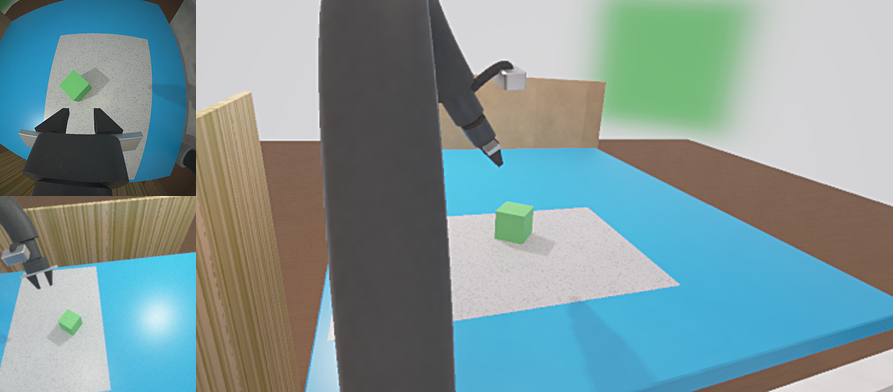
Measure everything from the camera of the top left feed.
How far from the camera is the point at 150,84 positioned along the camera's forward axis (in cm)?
26.1

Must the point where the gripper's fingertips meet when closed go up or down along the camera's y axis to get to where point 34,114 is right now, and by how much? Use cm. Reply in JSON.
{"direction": "down", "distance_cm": 4.2}

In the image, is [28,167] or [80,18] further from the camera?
[80,18]

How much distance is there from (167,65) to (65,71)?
337 mm

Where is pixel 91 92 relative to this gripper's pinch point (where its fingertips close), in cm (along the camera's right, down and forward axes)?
(0.0, -3.0, 15.9)

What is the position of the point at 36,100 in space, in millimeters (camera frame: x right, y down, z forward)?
(-203, 8, 279)

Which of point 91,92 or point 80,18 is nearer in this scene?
point 91,92

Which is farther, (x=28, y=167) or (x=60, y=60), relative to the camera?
(x=60, y=60)

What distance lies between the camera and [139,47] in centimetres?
27.4

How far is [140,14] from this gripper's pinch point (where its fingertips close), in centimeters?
46.9

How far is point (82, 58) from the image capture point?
0.281m

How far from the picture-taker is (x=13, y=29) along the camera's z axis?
341mm

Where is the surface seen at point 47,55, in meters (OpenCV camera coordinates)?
(-0.175, -0.151, 0.293)

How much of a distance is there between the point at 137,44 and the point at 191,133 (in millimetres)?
464

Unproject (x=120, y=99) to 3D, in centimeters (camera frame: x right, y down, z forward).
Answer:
(6.3, 0.4, 26.3)

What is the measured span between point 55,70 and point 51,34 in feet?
0.557

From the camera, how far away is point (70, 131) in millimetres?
263

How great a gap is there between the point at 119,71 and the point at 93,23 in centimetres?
21.9

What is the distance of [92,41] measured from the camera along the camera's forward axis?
286 mm

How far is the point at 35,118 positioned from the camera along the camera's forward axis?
0.273 metres

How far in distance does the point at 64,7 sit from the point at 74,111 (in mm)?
499

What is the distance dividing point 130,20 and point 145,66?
8.00 inches

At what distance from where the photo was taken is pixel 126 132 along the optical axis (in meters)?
0.253

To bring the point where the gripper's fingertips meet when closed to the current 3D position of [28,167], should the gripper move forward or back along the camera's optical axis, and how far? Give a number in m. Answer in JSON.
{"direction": "back", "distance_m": 0.077}

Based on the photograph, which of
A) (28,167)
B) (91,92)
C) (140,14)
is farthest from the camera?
(140,14)

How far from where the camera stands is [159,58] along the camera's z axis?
0.876 ft

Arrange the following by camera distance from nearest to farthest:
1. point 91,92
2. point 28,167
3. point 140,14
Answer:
1. point 28,167
2. point 91,92
3. point 140,14
